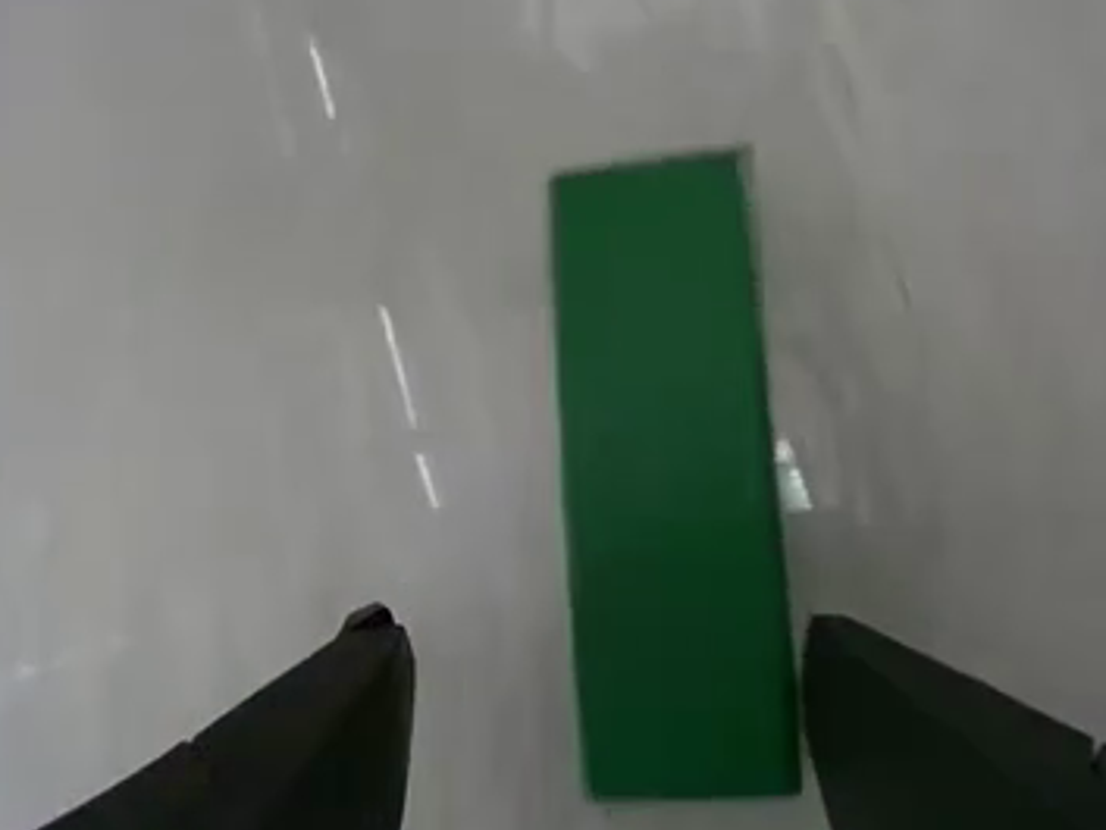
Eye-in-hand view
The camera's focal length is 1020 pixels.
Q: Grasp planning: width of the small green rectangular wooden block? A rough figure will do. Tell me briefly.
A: The small green rectangular wooden block measures 24 mm across.
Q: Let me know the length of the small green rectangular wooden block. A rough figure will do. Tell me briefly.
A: The overall length of the small green rectangular wooden block works out to 73 mm.
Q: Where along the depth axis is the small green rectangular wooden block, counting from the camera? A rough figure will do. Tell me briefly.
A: The distance from the camera to the small green rectangular wooden block is 115 mm.
